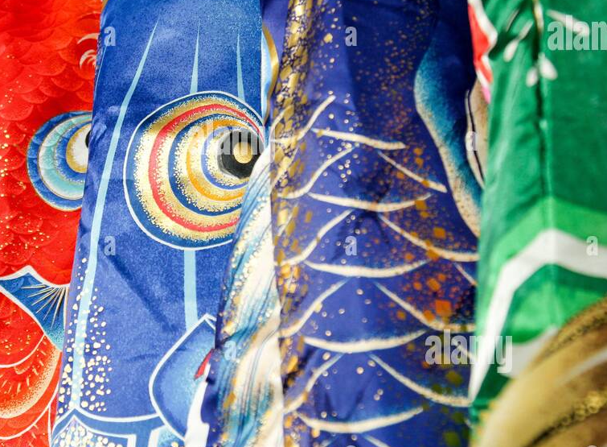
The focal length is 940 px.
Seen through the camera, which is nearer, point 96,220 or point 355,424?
point 355,424

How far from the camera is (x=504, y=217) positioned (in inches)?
13.8

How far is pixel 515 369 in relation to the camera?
332 mm

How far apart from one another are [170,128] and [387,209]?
0.22m

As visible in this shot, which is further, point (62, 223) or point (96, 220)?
point (62, 223)

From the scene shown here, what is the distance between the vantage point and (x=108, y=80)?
0.59 m

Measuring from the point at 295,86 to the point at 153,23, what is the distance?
19 centimetres

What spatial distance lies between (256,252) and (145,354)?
0.11 m

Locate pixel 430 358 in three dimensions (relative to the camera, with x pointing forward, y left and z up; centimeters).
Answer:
(39, -5, -5)

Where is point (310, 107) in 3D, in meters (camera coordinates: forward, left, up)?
(0.44, 0.00, 0.05)

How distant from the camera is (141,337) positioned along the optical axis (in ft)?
1.82

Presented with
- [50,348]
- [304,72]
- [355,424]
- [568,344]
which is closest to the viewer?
[568,344]

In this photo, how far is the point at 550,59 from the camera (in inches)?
13.7

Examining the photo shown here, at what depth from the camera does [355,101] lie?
43cm

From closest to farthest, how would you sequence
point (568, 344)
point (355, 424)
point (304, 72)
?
point (568, 344), point (355, 424), point (304, 72)

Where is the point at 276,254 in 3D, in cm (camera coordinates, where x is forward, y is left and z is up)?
(44, 1, -1)

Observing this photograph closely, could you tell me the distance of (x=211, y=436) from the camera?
0.46 m

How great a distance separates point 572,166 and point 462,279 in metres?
0.09

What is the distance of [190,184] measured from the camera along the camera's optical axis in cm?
58

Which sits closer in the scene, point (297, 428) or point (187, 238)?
point (297, 428)

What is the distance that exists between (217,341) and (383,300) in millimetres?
110

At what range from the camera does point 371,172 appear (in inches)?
16.6

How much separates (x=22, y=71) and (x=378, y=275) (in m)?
0.44
